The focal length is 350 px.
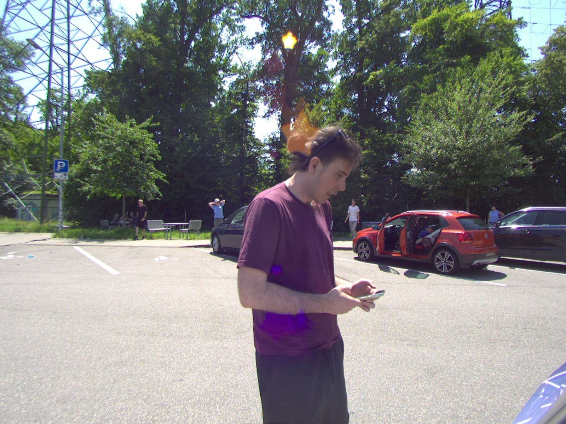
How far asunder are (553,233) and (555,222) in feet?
1.53

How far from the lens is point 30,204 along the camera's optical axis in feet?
121

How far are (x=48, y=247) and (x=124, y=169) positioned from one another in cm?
609

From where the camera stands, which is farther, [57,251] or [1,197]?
[1,197]

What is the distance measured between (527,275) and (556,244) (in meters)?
1.81

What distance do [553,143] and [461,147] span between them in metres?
9.19

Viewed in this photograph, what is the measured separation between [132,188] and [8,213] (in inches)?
1580

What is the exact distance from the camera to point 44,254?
10.8m

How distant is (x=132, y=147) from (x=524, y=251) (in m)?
17.3

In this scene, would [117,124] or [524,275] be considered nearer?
[524,275]

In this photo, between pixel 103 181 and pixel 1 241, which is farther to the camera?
pixel 103 181

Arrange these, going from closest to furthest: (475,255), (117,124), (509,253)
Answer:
(475,255)
(509,253)
(117,124)

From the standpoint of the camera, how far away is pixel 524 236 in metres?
9.62

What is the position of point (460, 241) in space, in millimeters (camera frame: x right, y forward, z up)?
(4064, 8207, -641)

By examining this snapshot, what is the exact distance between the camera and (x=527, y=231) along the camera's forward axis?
9.56m

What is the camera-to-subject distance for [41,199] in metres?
31.7

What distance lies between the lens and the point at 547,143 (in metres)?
20.0

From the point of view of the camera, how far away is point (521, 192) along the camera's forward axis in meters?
20.3

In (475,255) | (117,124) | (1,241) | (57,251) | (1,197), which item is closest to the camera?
(475,255)

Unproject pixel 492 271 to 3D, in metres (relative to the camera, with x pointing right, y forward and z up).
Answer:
(5.02, 8.61, -1.39)

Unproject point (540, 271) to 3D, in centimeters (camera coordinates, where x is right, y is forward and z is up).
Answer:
(626, 874, -138)

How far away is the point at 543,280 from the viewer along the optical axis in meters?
7.60

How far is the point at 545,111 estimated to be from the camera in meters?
21.0
